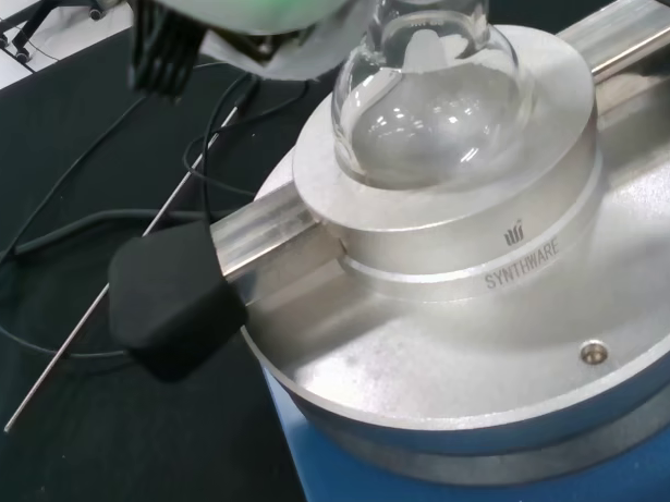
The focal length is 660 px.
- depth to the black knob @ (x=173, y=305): 16.1cm
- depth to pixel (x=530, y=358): 14.3cm
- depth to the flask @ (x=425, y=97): 15.1cm
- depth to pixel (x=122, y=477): 28.4cm
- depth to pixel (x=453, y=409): 14.1cm
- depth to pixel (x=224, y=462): 27.0cm
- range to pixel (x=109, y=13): 273.7cm
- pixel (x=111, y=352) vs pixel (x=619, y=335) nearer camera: pixel (x=619, y=335)
